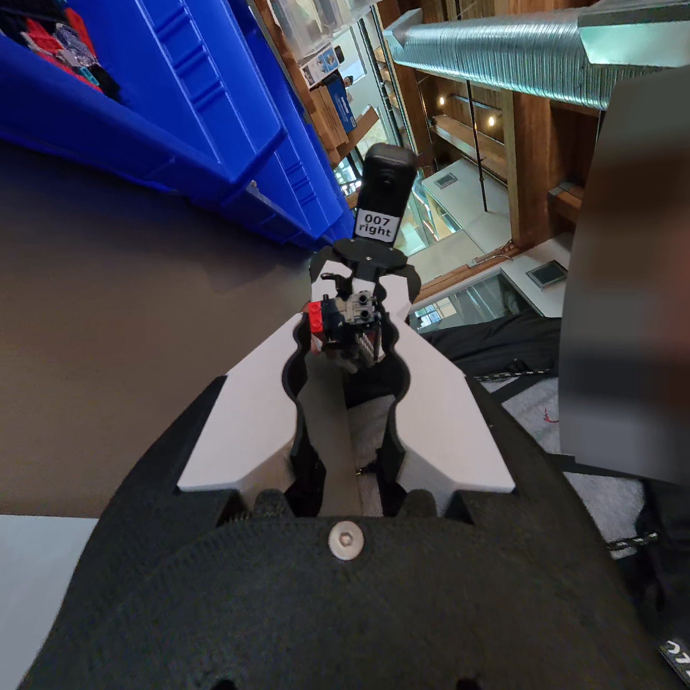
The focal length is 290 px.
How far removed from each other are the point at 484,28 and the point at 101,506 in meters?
4.103

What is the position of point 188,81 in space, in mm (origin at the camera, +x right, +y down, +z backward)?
(-110, -186, -204)

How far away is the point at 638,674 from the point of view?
0.040 meters

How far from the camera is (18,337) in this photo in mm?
107

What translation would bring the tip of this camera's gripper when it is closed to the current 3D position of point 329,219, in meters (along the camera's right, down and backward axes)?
(-0.023, -0.165, -0.266)

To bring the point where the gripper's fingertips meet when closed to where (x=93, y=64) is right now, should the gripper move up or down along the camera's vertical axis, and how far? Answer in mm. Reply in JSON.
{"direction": "up", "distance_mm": 171}

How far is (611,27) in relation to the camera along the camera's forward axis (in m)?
1.456

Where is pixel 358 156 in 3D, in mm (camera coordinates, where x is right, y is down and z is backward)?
(109, -1486, -2283)

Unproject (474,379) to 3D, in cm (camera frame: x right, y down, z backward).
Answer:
(4.1, 1.1, -9.1)

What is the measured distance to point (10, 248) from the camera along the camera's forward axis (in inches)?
4.59

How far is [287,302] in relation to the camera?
367mm

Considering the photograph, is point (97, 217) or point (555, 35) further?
point (555, 35)

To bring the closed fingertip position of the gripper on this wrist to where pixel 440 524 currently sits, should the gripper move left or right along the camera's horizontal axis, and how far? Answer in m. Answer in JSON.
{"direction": "right", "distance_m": 0.017}

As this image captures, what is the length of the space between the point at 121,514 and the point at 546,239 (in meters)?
5.536

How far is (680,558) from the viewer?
0.216 metres

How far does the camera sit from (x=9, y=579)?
0.082m

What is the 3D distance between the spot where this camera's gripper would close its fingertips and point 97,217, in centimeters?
14.8

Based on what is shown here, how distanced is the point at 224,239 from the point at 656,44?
226.7 cm

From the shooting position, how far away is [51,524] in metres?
0.094

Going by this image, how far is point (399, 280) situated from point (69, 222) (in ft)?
0.701

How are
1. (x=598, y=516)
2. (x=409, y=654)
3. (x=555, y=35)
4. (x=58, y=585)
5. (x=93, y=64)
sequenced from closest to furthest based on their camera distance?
(x=409, y=654)
(x=58, y=585)
(x=93, y=64)
(x=598, y=516)
(x=555, y=35)

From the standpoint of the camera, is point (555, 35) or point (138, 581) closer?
point (138, 581)

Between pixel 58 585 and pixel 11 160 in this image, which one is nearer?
pixel 58 585

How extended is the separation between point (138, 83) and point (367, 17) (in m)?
7.254

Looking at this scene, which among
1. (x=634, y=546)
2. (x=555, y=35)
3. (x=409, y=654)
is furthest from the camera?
(x=555, y=35)

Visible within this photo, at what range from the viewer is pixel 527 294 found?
3.973m

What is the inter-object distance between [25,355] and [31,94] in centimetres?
9.1
